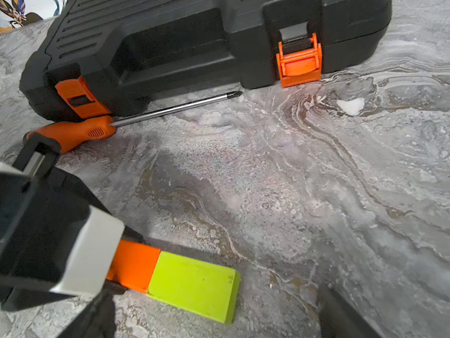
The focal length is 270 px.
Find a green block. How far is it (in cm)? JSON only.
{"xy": [194, 285], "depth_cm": 17.7}
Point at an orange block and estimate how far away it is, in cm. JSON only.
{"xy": [135, 258], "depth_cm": 19.8}
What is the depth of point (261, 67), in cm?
24.5
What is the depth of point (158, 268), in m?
0.189
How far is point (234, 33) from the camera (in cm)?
22.2
